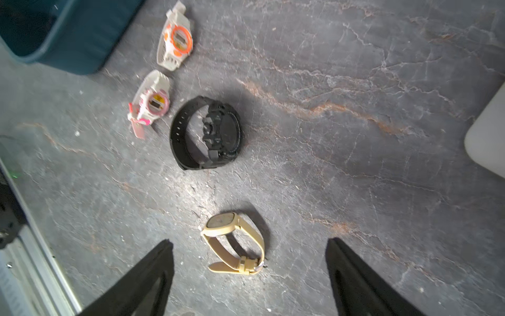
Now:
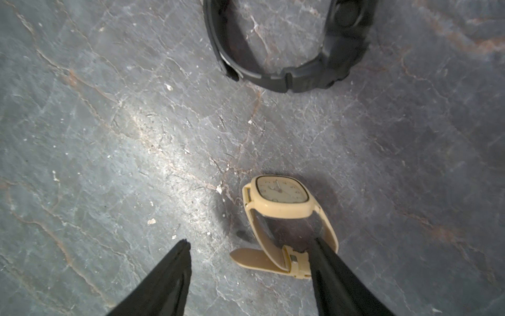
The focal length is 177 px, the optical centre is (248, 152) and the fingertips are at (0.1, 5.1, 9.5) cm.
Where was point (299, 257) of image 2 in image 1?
[246, 261]
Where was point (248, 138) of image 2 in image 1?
[208, 194]
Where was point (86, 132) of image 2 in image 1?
[134, 211]
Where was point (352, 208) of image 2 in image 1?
[275, 223]
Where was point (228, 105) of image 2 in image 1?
[195, 180]
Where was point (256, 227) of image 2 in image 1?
[214, 246]
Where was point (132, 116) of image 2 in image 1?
[152, 197]
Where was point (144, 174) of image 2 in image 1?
[162, 228]
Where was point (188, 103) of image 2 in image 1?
[176, 184]
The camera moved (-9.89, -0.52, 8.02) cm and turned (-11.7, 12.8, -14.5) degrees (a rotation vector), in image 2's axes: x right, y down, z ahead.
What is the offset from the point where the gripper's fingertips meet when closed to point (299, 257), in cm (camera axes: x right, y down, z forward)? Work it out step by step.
In image 1: (246, 261)
Lens distortion: small
Corrected for the turn = (246, 261) rotated by (11.7, -12.8, 14.5) degrees = (186, 211)
Disparity in x = 186 - 299 = -113 px
Pixels from centre = 186 - 248 = -62 px
Depth = (focal length * move right - pixels from centre * move ahead) / disparity = (177 * (-9.89) - (-62) * 8.02) / (-113) = (-1750.53 - (-497.24)) / (-113) = -1253.29 / (-113) = 11.1 cm
Right of the camera ≈ 3.2 cm
Down from the camera ≈ 6.1 cm
Offset = (right, down, depth) - fingertips = (3.2, 6.1, 11.1) - (0.1, 5.1, 9.5) = (3.1, 1.0, 1.6) cm
Would the fingertips close on that exact spot? maybe
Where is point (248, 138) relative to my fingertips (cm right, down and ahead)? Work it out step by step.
In image 1: (208, 194)
Lens distortion: small
Corrected for the turn = (208, 194) rotated by (11.7, -12.8, 14.5) degrees = (160, 142)
Disparity in x = 160 - 248 = -88 px
Pixels from centre = 160 - 248 = -88 px
Depth = (focal length * move right - pixels from centre * move ahead) / disparity = (177 * (-9.89) - (-88) * 8.02) / (-88) = (-1750.53 - (-705.76)) / (-88) = -1044.77 / (-88) = 11.9 cm
Right of the camera = (x - centre x) * depth / focal length = (248 - 248) * 11.9 / 177 = 0.0 cm
Down from the camera = (y - centre y) * depth / focal length = (138 - 152) * 11.9 / 177 = -0.9 cm
Offset = (right, down, depth) - fingertips = (0.0, -0.9, 11.9) - (0.1, 5.1, 9.5) = (-0.1, -6.0, 2.4) cm
Would the fingertips close on that exact spot? no
